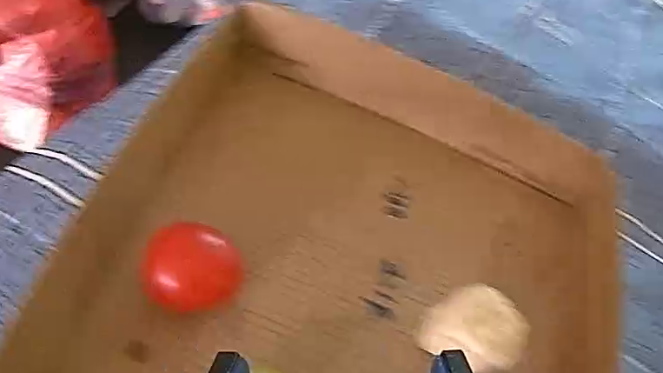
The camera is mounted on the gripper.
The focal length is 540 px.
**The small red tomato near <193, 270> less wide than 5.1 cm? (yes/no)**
Yes.

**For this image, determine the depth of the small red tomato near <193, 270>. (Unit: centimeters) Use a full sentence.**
From where the picture was taken, the small red tomato near <193, 270> is about 17.7 cm away.

